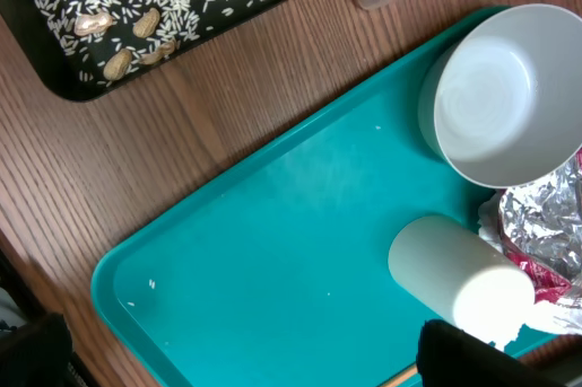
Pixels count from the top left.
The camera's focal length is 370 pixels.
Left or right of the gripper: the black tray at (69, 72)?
Left
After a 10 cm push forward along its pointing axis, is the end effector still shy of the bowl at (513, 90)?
Yes
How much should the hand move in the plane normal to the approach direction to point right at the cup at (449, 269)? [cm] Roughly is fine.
Right: 14 cm, down: 8 cm
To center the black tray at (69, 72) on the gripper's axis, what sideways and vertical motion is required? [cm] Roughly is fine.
Left: 13 cm, up: 4 cm
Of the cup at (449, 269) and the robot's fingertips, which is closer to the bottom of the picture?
The robot's fingertips
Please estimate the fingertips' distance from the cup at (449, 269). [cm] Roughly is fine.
22 cm
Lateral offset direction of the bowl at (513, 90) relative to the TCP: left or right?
Right
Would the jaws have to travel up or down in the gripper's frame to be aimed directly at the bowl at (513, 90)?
Up
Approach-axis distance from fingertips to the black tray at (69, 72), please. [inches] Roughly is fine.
8 in
